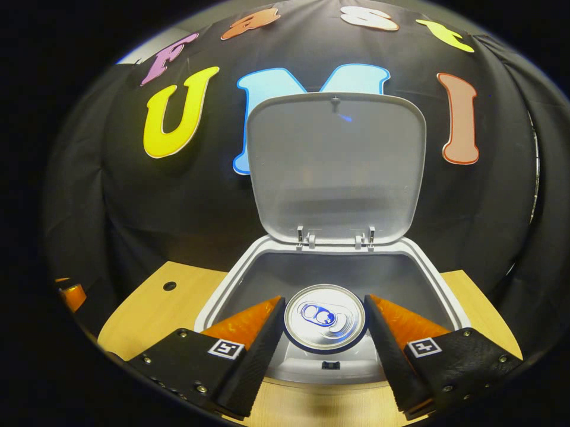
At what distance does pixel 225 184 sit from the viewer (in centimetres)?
43.8

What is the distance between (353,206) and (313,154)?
3.11 inches

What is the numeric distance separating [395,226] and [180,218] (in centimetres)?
55.7

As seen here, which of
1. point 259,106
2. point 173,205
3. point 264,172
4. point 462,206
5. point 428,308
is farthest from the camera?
point 173,205

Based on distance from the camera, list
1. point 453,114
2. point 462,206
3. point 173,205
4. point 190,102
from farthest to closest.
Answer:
point 173,205
point 190,102
point 462,206
point 453,114

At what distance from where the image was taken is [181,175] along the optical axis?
1.508 feet

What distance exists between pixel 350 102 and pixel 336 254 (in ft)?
0.640

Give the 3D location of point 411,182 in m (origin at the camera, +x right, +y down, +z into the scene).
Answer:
(0.134, -0.040, 0.167)

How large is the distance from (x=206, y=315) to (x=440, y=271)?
648mm

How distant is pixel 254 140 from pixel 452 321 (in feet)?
0.859

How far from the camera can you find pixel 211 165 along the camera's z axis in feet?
1.411

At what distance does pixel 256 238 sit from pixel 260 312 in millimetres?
370

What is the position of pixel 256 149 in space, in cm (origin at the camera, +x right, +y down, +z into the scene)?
(-3.4, -7.7, 19.3)

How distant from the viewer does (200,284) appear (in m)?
0.521

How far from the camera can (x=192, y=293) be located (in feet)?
1.583

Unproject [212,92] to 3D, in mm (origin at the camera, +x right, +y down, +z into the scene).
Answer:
(-212, -351, 366)

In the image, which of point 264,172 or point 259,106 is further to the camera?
point 264,172

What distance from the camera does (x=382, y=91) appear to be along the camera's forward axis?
0.278m

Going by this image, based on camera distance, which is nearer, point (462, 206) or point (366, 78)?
point (366, 78)

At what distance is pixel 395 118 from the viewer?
140 millimetres

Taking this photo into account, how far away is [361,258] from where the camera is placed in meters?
0.219

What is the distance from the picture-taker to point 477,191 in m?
0.303

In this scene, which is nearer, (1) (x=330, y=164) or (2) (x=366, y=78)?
(1) (x=330, y=164)
